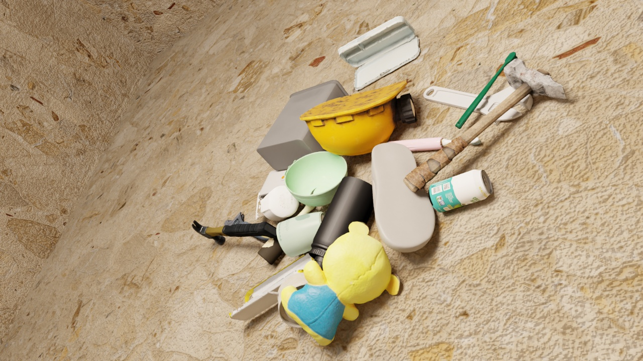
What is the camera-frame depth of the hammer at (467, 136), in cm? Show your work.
Opposite edges: (407, 187), (562, 90)
True size across the line of sight ≈ 33.2 cm
Size in pixels = √((562 − 407)² + (187 − 90)²) = 183 px
Focal length ≈ 460 px
Distance = focal length × true size / size in pixels = 460 × 33.2 / 183 = 83.5 cm
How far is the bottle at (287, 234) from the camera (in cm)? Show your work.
Opposite edges: (312, 206), (272, 264)
True size across the line of sight ≈ 16.7 cm
Size in pixels = √((312 − 272)² + (264 − 206)²) = 70 px
Distance = focal length × true size / size in pixels = 460 × 16.7 / 70 = 109.7 cm
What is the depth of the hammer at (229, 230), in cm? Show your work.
Opposite edges: (193, 228), (276, 229)
True size across the line of sight ≈ 20.9 cm
Size in pixels = √((276 − 193)² + (229 − 228)²) = 83 px
Distance = focal length × true size / size in pixels = 460 × 20.9 / 83 = 115.8 cm
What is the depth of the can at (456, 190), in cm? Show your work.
Opposite edges: (430, 200), (490, 180)
True size across the line of sight ≈ 11.2 cm
Size in pixels = √((490 − 430)² + (200 − 180)²) = 63 px
Distance = focal length × true size / size in pixels = 460 × 11.2 / 63 = 81.8 cm
